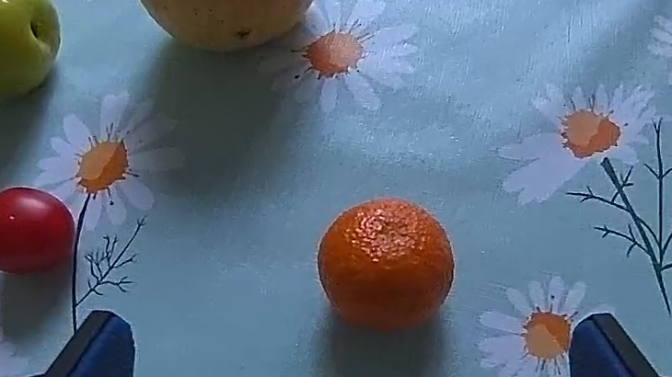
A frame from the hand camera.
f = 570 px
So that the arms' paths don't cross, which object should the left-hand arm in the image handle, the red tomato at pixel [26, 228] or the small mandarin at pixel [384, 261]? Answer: the red tomato
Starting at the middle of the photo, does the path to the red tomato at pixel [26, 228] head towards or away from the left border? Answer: towards
